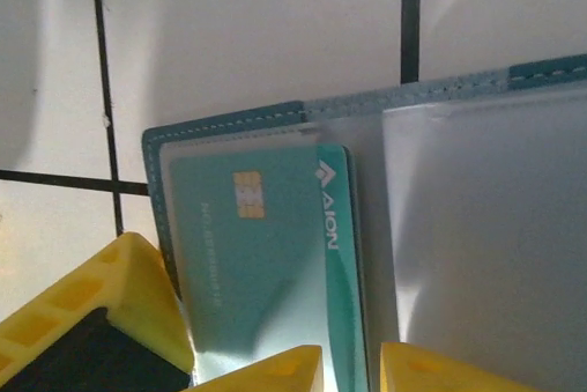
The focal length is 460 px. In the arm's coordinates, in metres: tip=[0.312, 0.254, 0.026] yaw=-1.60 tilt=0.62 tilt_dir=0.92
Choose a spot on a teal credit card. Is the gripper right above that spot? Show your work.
Teal credit card: pixel (248, 262)
Going straight down, the gripper lands at: (367, 353)
Offset right in the image ≈ -0.031 m
Offset up in the image ≈ 0.017 m
Image right, in the arm's axes = (cos(yaw), sin(yaw)) = (cos(-1.60), sin(-1.60)) = (-0.029, -1.000)
Image up, in the arm's axes = (-sin(yaw), cos(yaw)) = (1.000, -0.029)
Move = offset right × image right + offset up × image up = -0.031 × (-0.029, -1.000) + 0.017 × (1.000, -0.029) = (0.018, 0.031) m
Goal = tip + move = (0.312, 0.254) + (0.018, 0.031) = (0.330, 0.285) m
Distance to move = √(0.018² + 0.031²) = 0.036 m
Lined up (within 0.02 m)? 0.036 ≥ 0.02, so no
